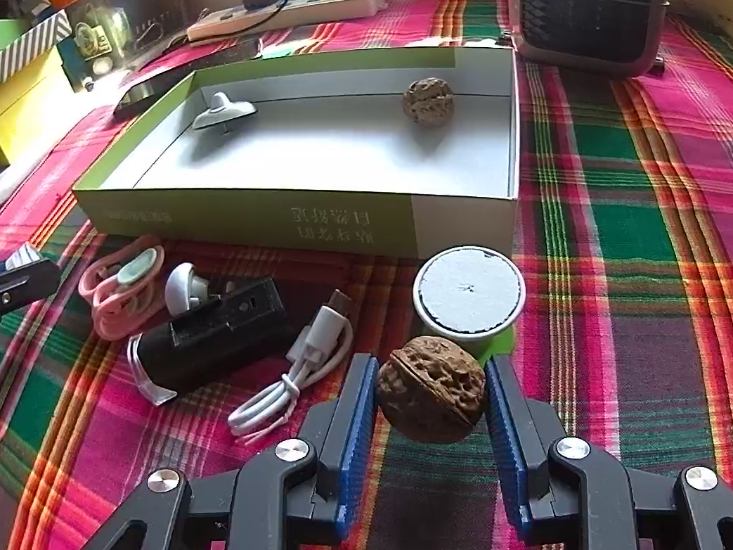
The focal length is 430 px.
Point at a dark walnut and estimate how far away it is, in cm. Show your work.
Location: (431, 384)
Edge pixels: (388, 359), (475, 422)
Span in pixels = √((475 − 388)² + (422 − 359)²) = 107 px
Real span ≈ 2.8 cm
Depth = focal length × real span / span in pixels = 430 × 2.8 / 107 = 11.3 cm
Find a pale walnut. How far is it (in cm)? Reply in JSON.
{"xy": [427, 102], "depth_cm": 22.5}
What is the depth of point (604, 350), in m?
0.144
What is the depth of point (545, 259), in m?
0.174
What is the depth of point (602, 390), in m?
0.134
